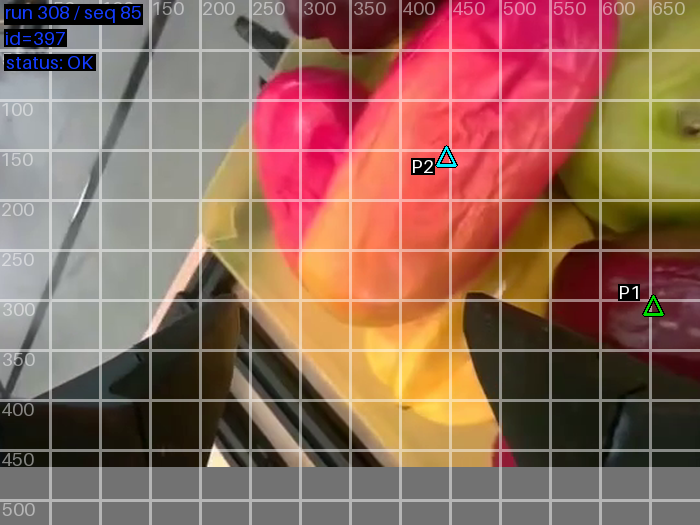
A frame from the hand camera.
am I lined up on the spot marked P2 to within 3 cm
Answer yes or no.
no
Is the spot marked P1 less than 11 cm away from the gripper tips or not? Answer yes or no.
yes
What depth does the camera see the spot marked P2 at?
~10.8 cm
